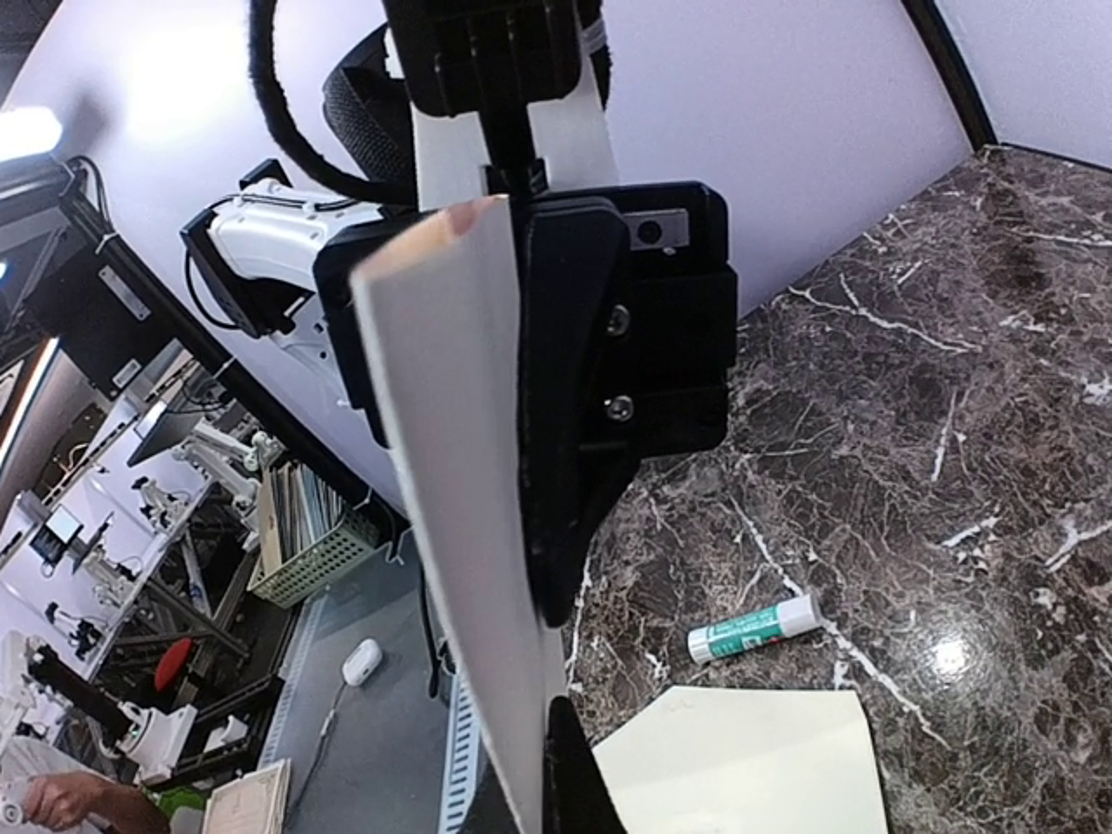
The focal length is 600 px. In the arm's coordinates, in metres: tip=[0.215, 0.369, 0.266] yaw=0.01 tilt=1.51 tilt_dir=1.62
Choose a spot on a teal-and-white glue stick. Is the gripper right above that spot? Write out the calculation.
Teal-and-white glue stick: at (793, 617)
Going straight down, the gripper lands: below the image
Error right in the image ≈ 0.016 m
Error up in the image ≈ 0.173 m
Image right, in the arm's axes = (cos(yaw), sin(yaw)) = (cos(0.01), sin(0.01)) = (1.000, 0.010)
Image up, in the arm's axes = (-sin(yaw), cos(yaw)) = (-0.010, 1.000)
Move = error right × image right + error up × image up = 0.016 × (1.000, 0.010) + 0.173 × (-0.010, 1.000) = (0.014, 0.173) m
Goal = tip + move = (0.215, 0.369) + (0.014, 0.173) = (0.229, 0.542) m
Length of the move = √(0.014² + 0.173²) = 0.174 m
Lined up (within 0.02 m)? 0.174 ≥ 0.02, so no
